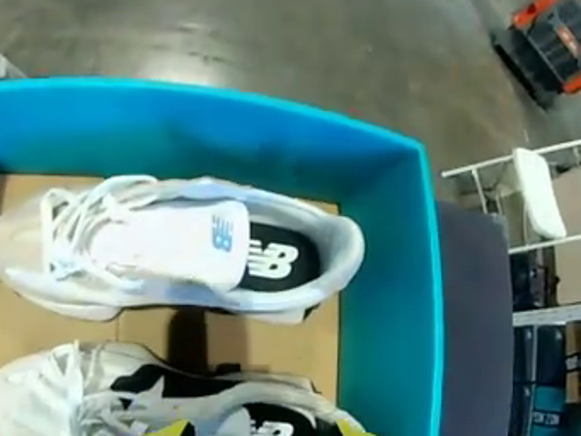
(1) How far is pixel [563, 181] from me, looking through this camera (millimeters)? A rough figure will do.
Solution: 1847 mm
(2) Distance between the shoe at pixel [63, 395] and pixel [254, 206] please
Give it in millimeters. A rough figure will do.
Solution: 182 mm
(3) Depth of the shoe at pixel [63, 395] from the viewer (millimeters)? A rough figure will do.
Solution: 162 mm
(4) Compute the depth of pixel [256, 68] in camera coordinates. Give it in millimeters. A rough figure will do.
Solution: 1456 mm
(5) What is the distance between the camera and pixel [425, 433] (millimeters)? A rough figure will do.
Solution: 201 mm
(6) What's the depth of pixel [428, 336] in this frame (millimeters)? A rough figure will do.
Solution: 226 mm
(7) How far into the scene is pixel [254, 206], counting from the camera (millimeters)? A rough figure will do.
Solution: 259 mm
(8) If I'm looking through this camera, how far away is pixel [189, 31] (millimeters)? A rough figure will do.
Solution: 1411 mm
